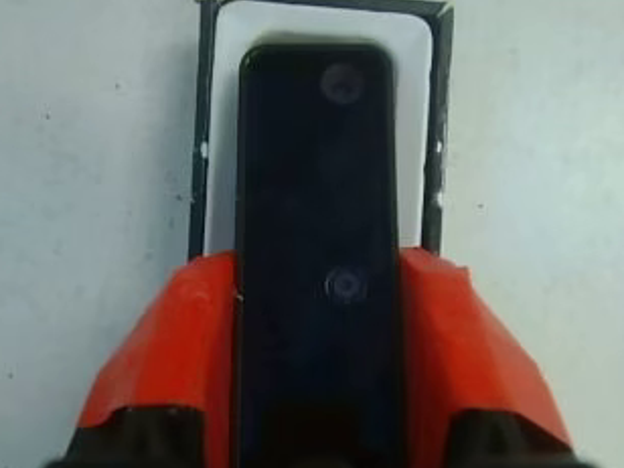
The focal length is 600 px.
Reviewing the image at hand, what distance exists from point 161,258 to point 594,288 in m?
0.10

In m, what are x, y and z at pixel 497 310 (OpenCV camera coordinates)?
(0.044, 0.018, 0.142)

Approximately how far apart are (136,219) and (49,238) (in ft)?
0.07

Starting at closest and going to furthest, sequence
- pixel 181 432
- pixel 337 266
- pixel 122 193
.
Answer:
pixel 181 432
pixel 337 266
pixel 122 193

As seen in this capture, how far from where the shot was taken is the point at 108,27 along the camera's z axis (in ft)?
0.47

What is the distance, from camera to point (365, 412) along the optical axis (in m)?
0.10

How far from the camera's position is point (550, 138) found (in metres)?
0.15

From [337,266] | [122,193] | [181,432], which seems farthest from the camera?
[122,193]

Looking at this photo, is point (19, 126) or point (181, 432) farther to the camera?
point (19, 126)

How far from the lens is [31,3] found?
0.14 metres

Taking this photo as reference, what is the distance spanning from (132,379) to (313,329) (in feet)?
0.11

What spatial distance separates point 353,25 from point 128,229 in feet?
0.21

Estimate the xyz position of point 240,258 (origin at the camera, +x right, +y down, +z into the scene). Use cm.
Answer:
(-1.3, 0.4, 10.9)

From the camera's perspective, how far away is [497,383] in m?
0.08

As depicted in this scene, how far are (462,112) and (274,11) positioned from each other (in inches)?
2.03

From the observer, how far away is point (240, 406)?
0.331ft

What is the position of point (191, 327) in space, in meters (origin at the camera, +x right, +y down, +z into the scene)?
(-0.018, 0.014, 0.091)

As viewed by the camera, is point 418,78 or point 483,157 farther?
point 483,157

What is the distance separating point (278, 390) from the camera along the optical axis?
10.2 cm

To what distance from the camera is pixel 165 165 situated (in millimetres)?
140

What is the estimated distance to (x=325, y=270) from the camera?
107 mm

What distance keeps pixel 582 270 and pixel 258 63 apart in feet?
0.29

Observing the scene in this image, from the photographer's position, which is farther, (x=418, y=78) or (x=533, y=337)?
(x=533, y=337)
